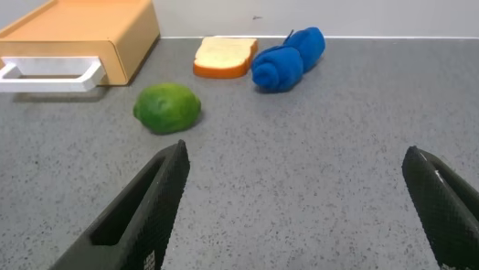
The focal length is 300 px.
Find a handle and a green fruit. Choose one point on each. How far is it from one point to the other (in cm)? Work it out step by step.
Handle: at (83, 67), depth ≈ 43.2 cm
Green fruit: at (166, 109), depth ≈ 34.9 cm
Gap across the image ≈ 17.2 cm
Depth gap = 43.2 - 34.9 = 8.3 cm
Distance = sqrt(gap across the image^2 + depth gap^2) = sqrt(17.2^2 + 8.3^2) = 19.1 cm
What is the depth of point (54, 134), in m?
0.38
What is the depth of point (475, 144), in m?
0.35
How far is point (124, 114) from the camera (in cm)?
40.3
